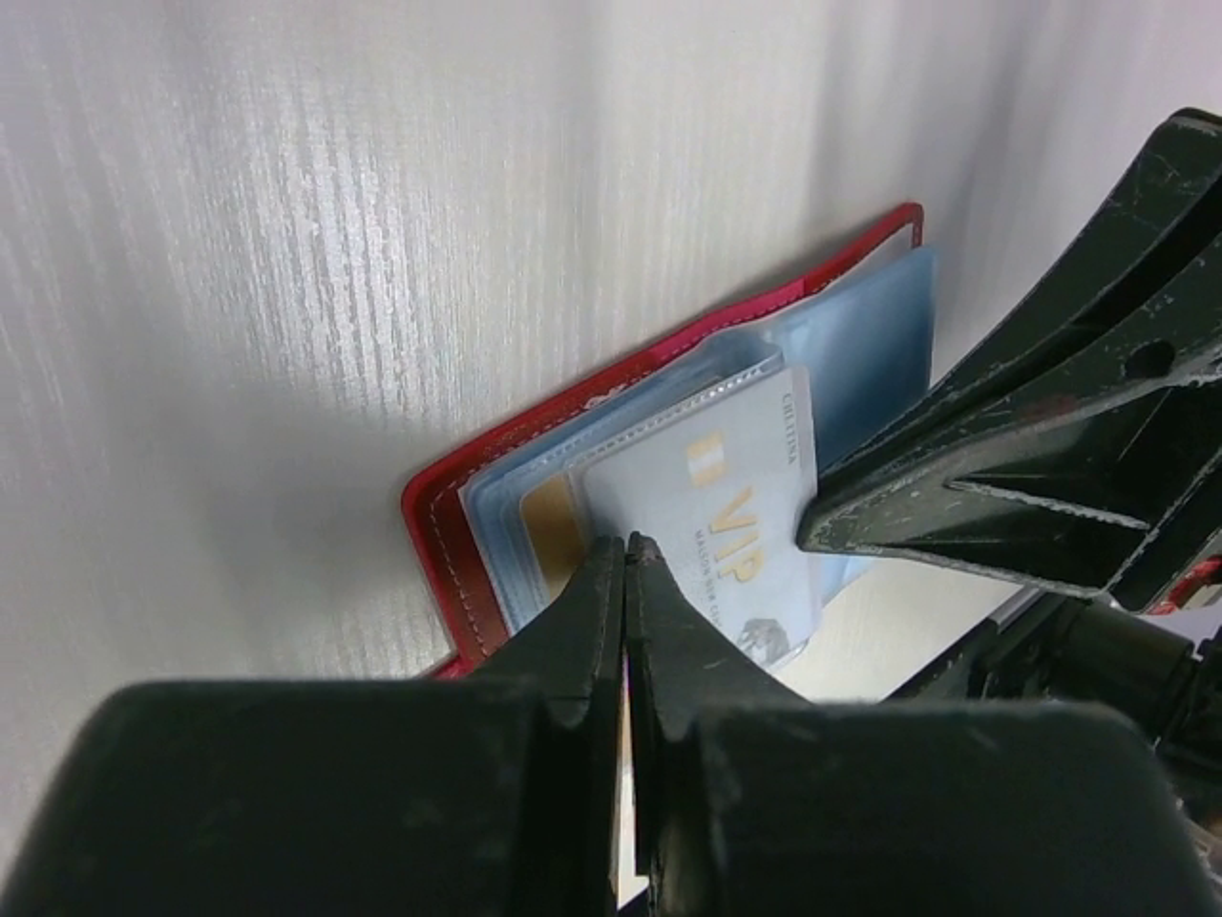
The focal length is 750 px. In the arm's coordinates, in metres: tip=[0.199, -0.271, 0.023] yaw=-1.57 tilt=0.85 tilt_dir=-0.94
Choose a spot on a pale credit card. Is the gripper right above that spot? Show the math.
Pale credit card: pixel (718, 482)
Spot straight below the gripper: (584, 532)
Offset right in the image ≈ 0.027 m
Offset up in the image ≈ 0.008 m
Image right, in the arm's axes = (cos(yaw), sin(yaw)) = (cos(-1.57), sin(-1.57)) = (0.001, -1.000)
Image up, in the arm's axes = (-sin(yaw), cos(yaw)) = (1.000, 0.001)
Move = offset right × image right + offset up × image up = 0.027 × (0.001, -1.000) + 0.008 × (1.000, 0.001) = (0.008, -0.027) m
Goal = tip + move = (0.199, -0.271) + (0.008, -0.027) = (0.207, -0.298) m
Distance to move = √(0.008² + (-0.027)²) = 0.028 m
Lined up (within 0.02 m)? 0.028 ≥ 0.02, so no
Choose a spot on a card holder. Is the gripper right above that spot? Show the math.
Card holder: pixel (854, 402)
Spot straight below the gripper: (584, 532)
Offset right in the image ≈ 0.078 m
Offset up in the image ≈ 0.014 m
Image right, in the arm's axes = (cos(yaw), sin(yaw)) = (cos(-1.57), sin(-1.57)) = (0.001, -1.000)
Image up, in the arm's axes = (-sin(yaw), cos(yaw)) = (1.000, 0.001)
Move = offset right × image right + offset up × image up = 0.078 × (0.001, -1.000) + 0.014 × (1.000, 0.001) = (0.014, -0.078) m
Goal = tip + move = (0.199, -0.271) + (0.014, -0.078) = (0.213, -0.349) m
Distance to move = √(0.014² + (-0.078)²) = 0.079 m
Lined up (within 0.02 m)? 0.079 ≥ 0.02, so no
